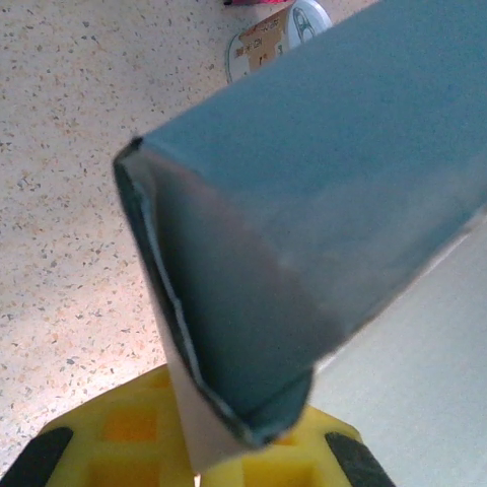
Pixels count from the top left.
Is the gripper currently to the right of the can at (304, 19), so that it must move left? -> No
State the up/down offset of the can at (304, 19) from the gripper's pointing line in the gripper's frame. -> Around 8.9 centimeters up, I think.
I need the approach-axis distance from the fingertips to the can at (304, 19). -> 27.7 centimeters more.
